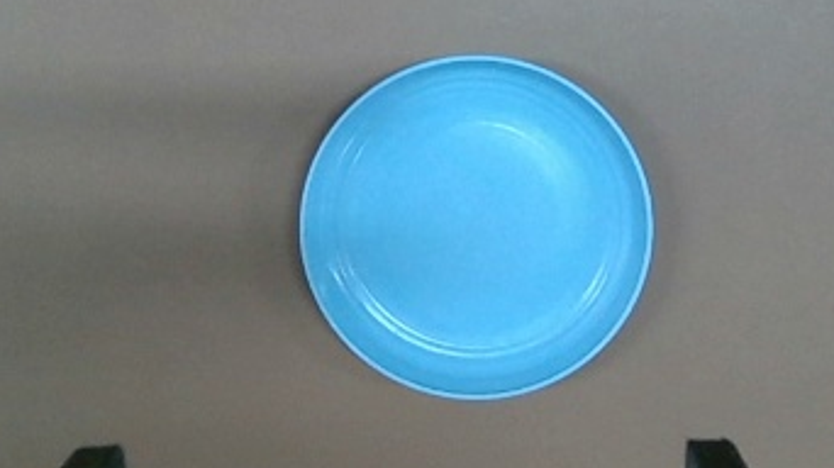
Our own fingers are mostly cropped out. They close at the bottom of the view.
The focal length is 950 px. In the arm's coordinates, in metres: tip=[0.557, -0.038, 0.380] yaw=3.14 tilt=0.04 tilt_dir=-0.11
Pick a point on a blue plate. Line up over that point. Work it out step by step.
Blue plate: at (479, 230)
Going straight down, the gripper lands at: (471, 141)
Gap right in the image ≈ 0.004 m
Gap up in the image ≈ -0.052 m
Image right, in the arm's axes = (cos(yaw), sin(yaw)) = (cos(3.14), sin(3.14)) = (-1.000, 0.002)
Image up, in the arm's axes = (-sin(yaw), cos(yaw)) = (-0.002, -1.000)
Move = gap right × image right + gap up × image up = 0.004 × (-1.000, 0.002) + (-0.052) × (-0.002, -1.000) = (-0.004, 0.052) m
Target = tip + move = (0.557, -0.038) + (-0.004, 0.052) = (0.553, 0.014) m
Distance to move = √((-0.004)² + 0.052²) = 0.052 m
Lined up already (within 0.02 m)? 0.052 ≥ 0.02, so no
